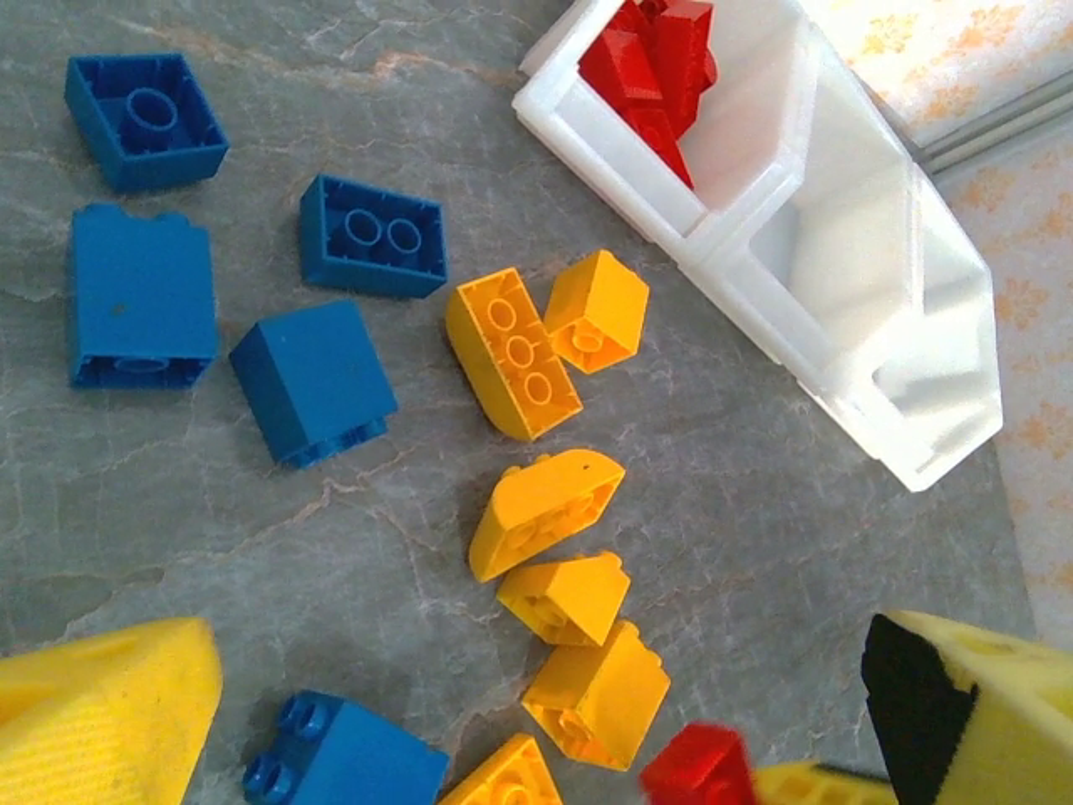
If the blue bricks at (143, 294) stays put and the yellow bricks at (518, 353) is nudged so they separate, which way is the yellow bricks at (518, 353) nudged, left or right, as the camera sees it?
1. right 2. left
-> 1. right
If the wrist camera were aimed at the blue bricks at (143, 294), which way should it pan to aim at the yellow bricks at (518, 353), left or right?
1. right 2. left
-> 1. right
